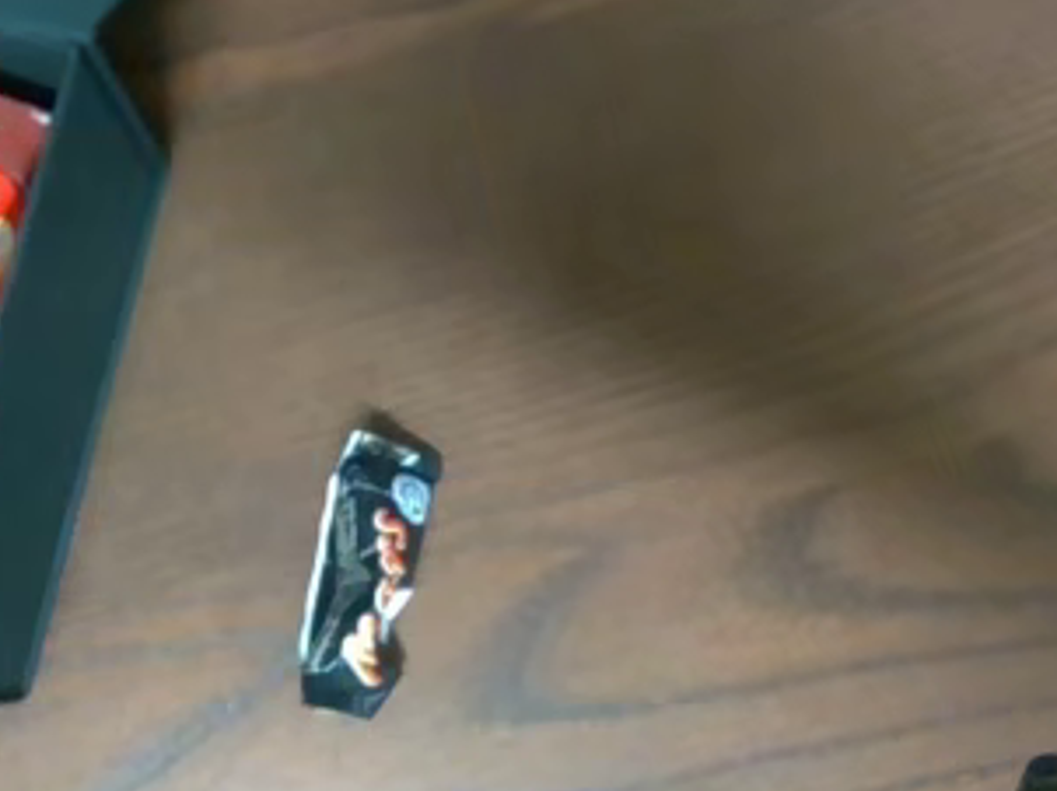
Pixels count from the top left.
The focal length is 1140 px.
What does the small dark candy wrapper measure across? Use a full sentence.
To fit around the small dark candy wrapper, the fingers should spread 2.8 cm.

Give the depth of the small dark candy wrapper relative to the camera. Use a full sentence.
Seen from the camera, the small dark candy wrapper lies at a depth of 34.3 cm.

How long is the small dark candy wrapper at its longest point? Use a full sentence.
The longest measurement of the small dark candy wrapper is around 8.2 cm.

